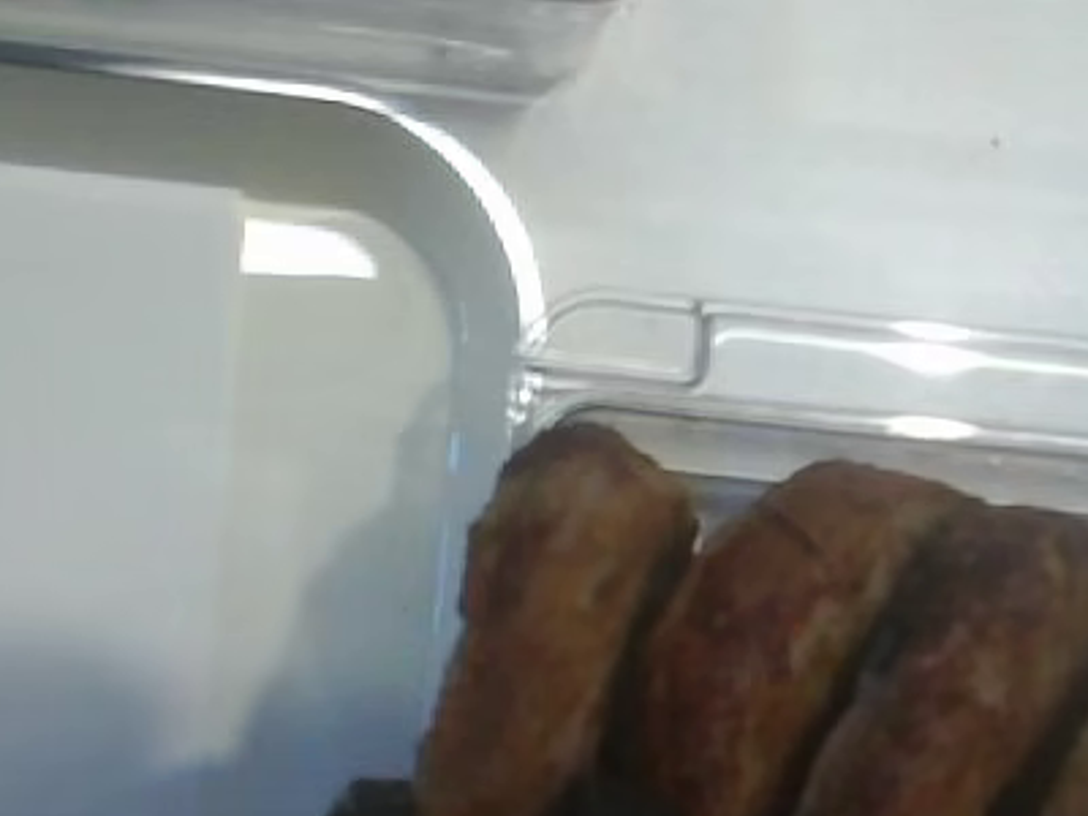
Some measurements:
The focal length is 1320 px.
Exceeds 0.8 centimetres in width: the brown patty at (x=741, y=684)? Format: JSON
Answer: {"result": true}
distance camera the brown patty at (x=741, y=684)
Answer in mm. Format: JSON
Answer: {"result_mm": 129}
